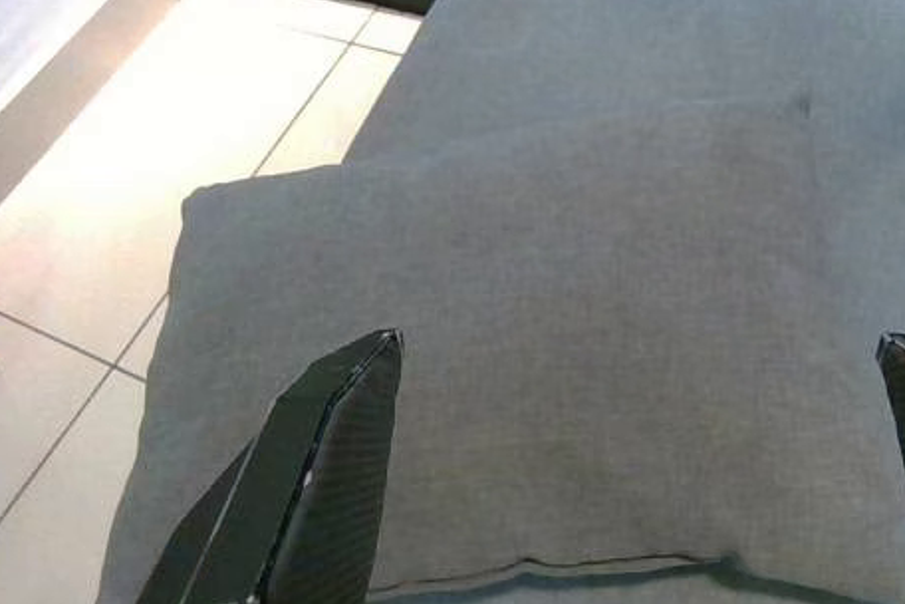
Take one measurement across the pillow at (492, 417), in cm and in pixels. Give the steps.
True size ≈ 21.2 cm
Edges: (475, 139), (503, 577)
Apparent size = √((503 - 475)² + (577 - 139)²) = 439 px
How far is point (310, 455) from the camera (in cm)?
8.1
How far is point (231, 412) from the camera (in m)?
0.377
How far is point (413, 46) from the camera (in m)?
0.635
